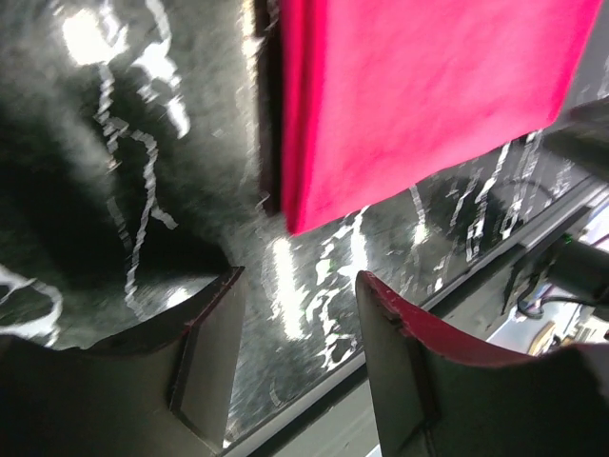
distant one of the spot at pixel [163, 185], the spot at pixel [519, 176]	The spot at pixel [519, 176].
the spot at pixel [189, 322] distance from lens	0.091 m.
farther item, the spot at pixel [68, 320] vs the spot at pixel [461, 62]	The spot at pixel [461, 62].
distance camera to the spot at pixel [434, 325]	0.092 m.
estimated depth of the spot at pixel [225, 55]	0.114 m.
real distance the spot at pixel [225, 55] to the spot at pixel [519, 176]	0.279 m.
